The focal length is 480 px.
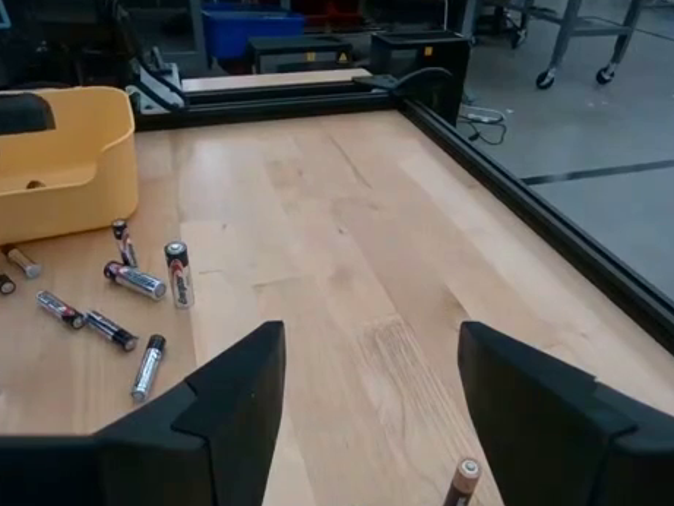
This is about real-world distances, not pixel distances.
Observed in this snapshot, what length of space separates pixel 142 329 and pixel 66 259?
0.359 ft

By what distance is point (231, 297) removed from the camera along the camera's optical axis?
34.7 centimetres

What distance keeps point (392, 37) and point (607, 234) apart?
4.237 feet

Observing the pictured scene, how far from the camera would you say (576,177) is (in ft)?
7.981

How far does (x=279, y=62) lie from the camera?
79.80 inches

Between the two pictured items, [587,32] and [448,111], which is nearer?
[448,111]

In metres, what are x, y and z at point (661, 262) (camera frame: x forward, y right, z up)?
(1.855, 1.269, -0.037)

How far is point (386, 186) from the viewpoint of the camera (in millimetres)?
492

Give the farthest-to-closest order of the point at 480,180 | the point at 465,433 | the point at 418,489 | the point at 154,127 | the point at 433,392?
the point at 154,127, the point at 480,180, the point at 433,392, the point at 465,433, the point at 418,489

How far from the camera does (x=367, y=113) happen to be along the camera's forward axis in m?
0.648

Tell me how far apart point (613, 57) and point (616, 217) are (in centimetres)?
232.2

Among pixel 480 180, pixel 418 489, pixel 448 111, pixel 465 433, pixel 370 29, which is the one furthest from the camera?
pixel 370 29

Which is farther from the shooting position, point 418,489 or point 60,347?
point 60,347

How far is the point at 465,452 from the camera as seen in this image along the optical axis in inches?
10.12

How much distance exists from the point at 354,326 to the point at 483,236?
17.0 centimetres

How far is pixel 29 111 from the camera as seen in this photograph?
0.874ft

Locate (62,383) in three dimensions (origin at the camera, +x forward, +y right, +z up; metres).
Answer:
(0.279, -0.165, -0.079)

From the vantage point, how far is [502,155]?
8.504 ft

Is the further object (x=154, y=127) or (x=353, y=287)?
(x=154, y=127)

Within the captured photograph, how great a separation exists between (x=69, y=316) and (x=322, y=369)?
0.566 feet

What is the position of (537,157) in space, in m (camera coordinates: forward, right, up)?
(2.591, 1.089, 0.521)

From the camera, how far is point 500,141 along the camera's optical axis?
2.736 m

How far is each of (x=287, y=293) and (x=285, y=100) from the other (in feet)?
1.161
